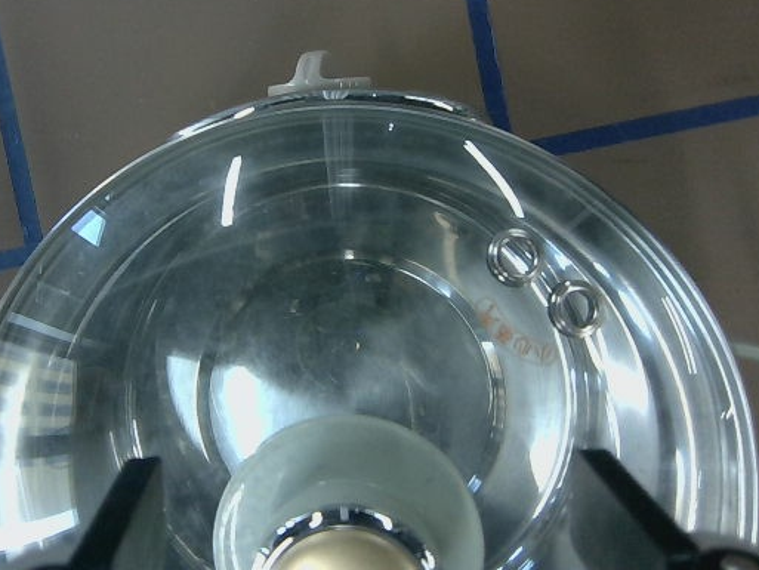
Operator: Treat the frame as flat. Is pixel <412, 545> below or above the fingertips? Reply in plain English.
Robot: Pixel <412, 545> appears below the fingertips in the frame.
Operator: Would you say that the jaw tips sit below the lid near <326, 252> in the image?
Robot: Yes.
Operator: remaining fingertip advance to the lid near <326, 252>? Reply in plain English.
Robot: Moving straight along its axis, the tool tip reaches the level of the lid near <326, 252> after 13.2 centimetres.
